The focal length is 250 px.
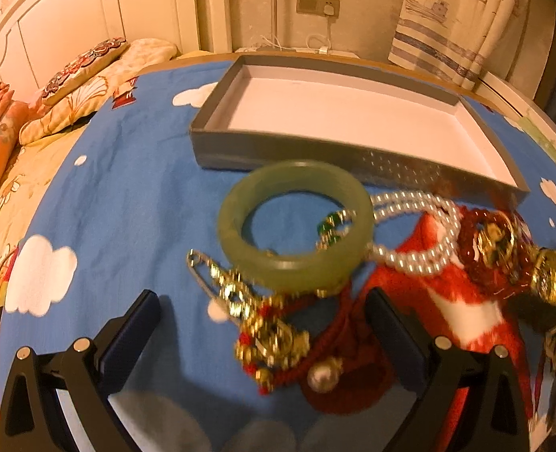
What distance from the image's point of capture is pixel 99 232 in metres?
0.13

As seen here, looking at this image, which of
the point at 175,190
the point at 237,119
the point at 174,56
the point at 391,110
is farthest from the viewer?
the point at 174,56

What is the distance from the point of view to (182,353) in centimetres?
9.6

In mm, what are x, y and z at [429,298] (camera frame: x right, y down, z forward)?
(86, 40, 115)

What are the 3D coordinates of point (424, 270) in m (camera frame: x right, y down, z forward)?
(0.082, 0.025, 0.119)

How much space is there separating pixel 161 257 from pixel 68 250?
0.07m

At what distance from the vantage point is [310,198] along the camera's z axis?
0.15 meters

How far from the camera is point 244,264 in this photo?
10.1 centimetres

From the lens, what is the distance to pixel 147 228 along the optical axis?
0.13 meters

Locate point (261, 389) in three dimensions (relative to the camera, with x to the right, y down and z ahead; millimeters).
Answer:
(-6, 69, 87)

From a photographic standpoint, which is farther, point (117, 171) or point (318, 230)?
point (117, 171)

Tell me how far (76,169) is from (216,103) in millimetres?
133

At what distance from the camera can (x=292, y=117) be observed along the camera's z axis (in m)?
0.20

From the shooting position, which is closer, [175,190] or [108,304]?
[108,304]

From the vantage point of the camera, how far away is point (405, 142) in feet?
0.63

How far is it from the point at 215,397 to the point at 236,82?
258mm

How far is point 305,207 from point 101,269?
0.416 feet

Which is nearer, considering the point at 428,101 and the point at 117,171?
the point at 117,171

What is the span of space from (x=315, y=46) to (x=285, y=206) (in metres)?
1.02

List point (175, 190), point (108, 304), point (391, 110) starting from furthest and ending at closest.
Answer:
point (391, 110), point (175, 190), point (108, 304)

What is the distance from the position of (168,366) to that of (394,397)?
10.7cm

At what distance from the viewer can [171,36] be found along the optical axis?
2.287ft

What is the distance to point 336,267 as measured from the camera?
0.10 metres
